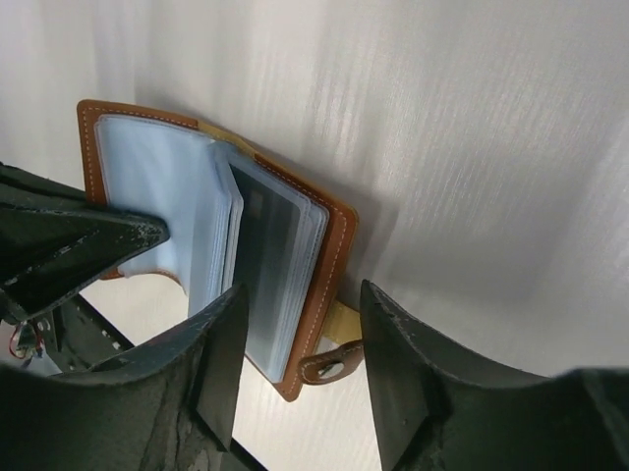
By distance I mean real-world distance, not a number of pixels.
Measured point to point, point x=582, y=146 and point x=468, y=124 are 31 mm apart.
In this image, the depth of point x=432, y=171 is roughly 129 mm.
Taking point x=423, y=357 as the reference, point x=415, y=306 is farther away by 67 mm.
